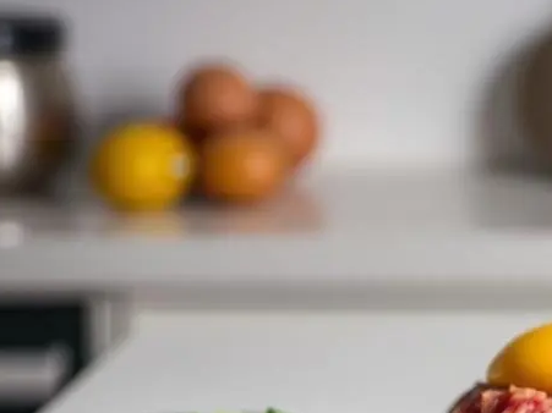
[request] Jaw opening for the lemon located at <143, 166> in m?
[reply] 0.06
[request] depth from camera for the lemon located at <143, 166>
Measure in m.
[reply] 1.83
